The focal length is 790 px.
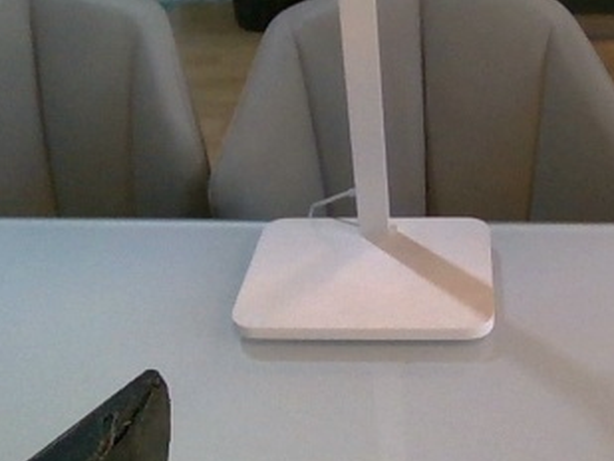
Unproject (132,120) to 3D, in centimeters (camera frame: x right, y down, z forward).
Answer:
(-20.8, -13.4, 99.9)

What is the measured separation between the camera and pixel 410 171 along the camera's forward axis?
3.350ft

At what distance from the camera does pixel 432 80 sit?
0.97 meters

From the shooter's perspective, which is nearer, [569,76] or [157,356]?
[157,356]

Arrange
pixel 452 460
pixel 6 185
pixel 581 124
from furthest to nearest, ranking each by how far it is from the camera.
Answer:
1. pixel 6 185
2. pixel 581 124
3. pixel 452 460

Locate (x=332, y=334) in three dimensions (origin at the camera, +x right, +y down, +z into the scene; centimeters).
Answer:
(2.3, 8.8, 67.1)

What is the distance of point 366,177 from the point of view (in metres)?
0.73

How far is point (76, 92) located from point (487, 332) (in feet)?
2.03

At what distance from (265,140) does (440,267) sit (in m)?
0.29

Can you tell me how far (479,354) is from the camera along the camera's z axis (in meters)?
0.64

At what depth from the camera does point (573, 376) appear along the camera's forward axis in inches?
23.94

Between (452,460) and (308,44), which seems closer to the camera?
(452,460)

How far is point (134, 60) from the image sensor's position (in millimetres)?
986

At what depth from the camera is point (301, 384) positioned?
0.64 metres

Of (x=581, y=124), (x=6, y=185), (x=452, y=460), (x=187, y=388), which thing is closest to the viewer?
(x=452, y=460)

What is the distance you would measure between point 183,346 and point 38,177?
1.557 feet

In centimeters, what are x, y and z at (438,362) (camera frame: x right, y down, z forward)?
(10.7, 10.8, 64.2)

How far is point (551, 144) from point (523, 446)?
0.47 meters

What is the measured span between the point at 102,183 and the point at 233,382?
0.47m

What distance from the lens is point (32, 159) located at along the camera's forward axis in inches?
42.04

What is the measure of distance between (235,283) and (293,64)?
0.31 m

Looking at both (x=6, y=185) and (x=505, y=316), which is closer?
(x=505, y=316)

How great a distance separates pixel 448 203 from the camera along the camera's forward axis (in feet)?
3.35
